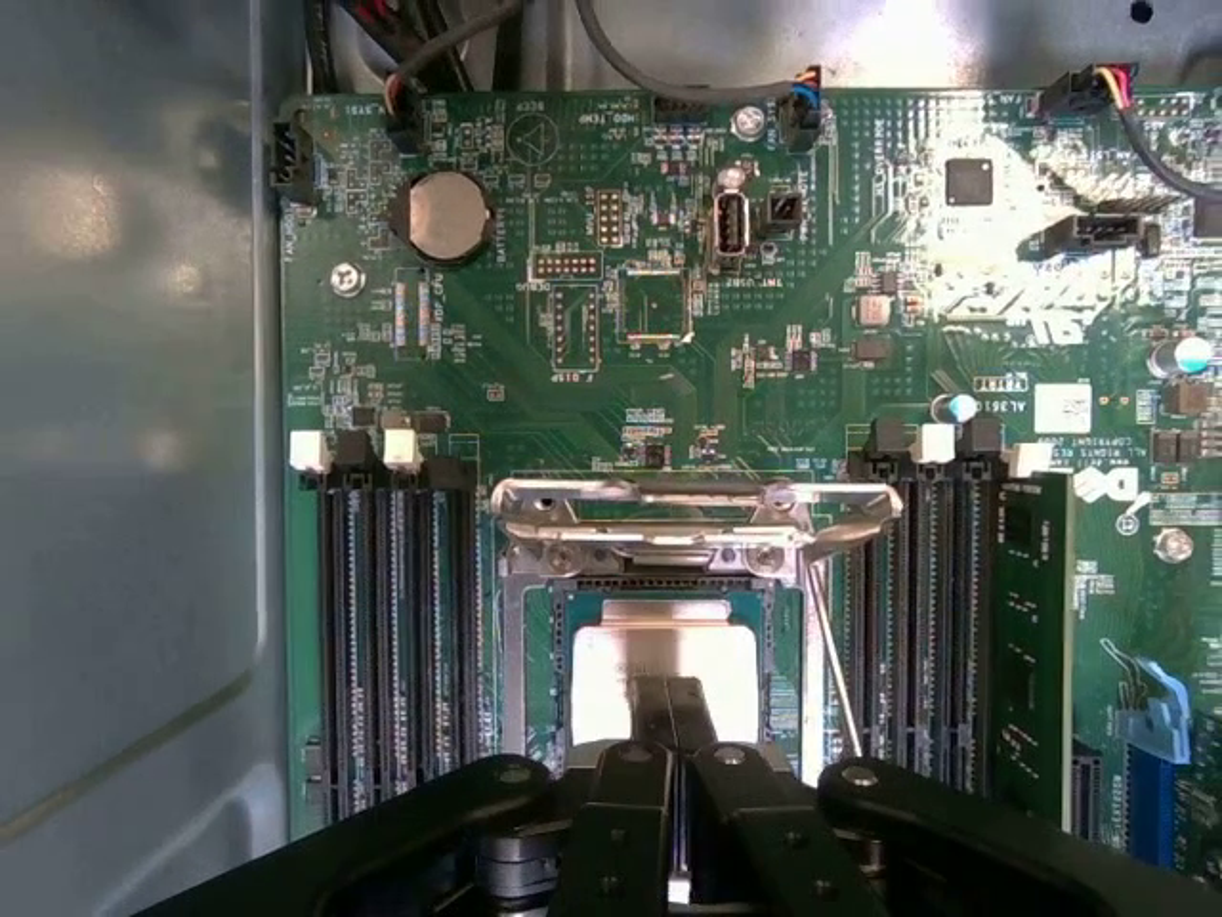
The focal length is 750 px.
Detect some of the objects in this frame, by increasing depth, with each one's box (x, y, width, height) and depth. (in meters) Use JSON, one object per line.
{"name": "silver screw", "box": [842, 766, 36, 21], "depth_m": 0.102}
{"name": "black RAM slot", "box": [964, 481, 35, 316], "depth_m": 0.172}
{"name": "silver screw", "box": [544, 546, 33, 29], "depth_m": 0.173}
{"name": "black RAM slot", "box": [930, 481, 36, 302], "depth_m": 0.173}
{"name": "black RAM slot", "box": [888, 481, 32, 287], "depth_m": 0.174}
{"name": "black RAM slot", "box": [907, 481, 31, 295], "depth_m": 0.174}
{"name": "silver screw", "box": [731, 105, 37, 36], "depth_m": 0.174}
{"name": "black square chip", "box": [945, 159, 48, 47], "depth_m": 0.175}
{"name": "silver screw", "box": [1153, 527, 40, 37], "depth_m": 0.176}
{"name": "black RAM slot", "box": [846, 544, 32, 213], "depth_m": 0.176}
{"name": "black RAM slot", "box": [346, 483, 32, 329], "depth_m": 0.177}
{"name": "black RAM slot", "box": [447, 489, 32, 277], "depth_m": 0.177}
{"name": "black RAM slot", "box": [319, 489, 34, 332], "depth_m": 0.177}
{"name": "green circuit motherboard", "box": [279, 92, 943, 789], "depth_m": 0.178}
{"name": "silver screw", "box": [330, 262, 35, 36], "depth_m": 0.178}
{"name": "black RAM slot", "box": [403, 483, 38, 302], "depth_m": 0.178}

